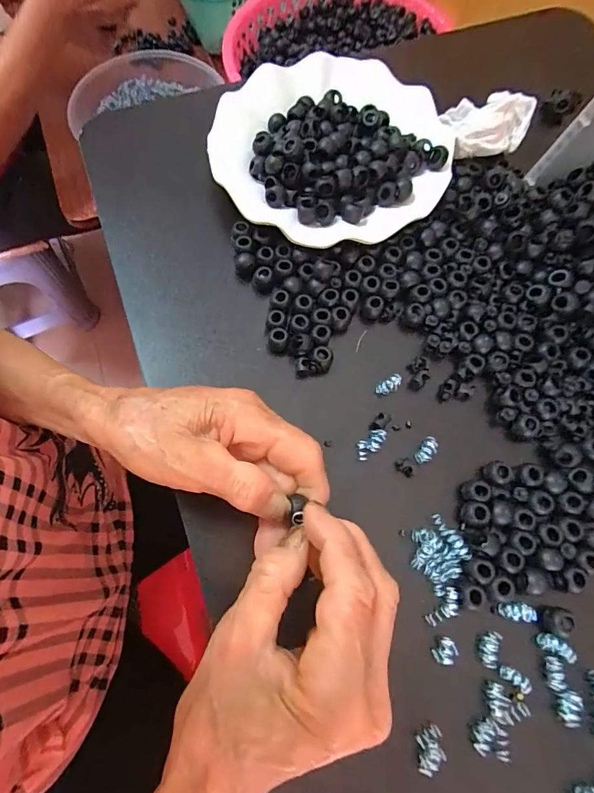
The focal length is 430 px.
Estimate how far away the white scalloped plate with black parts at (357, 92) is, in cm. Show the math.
Endpoints: (206, 151), (453, 151)
Actual size ≈ 19.1 cm
Apparent size = 453 - 206 = 247 px
Distance = focal length · actual size / apparent size = 430 · 19.1 / 247 = 33.3 cm
